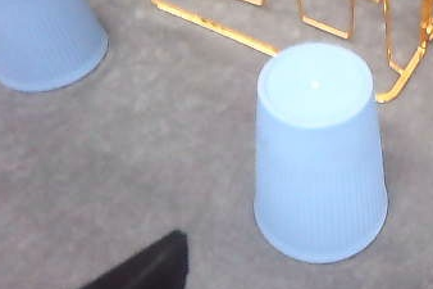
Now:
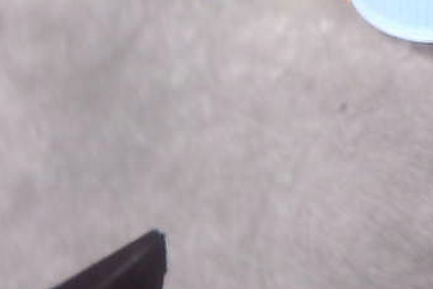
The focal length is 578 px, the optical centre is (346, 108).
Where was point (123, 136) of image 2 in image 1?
[92, 147]
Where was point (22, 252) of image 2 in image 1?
out of view
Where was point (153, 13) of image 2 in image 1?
[121, 58]
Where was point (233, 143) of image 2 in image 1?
[185, 155]
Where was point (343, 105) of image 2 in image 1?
hidden
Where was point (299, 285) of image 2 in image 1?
[233, 255]
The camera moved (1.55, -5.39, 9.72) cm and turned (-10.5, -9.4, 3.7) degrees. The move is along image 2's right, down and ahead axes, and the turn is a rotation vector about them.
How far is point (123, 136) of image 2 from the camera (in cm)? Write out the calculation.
Same point in image 1: (92, 147)
Lens distortion: small
Corrected for the turn = (92, 147) rotated by (10.5, 9.4, -3.7) degrees = (198, 54)
Disparity in y = 54 - 136 = -82 px
Pixels from centre = 54 - 108 = -54 px
Depth = (focal length · move down - pixels from centre · move ahead) / disparity = (578 · (-5.39) - (-54) · 9.72) / (-82) = (-3115.42 - (-524.88)) / (-82) = -2590.54 / (-82) = 31.6 cm
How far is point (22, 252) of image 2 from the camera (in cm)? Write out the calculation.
Same point in image 1: out of view, so can't triangulate
Depth by eye ≈ 28.7 cm
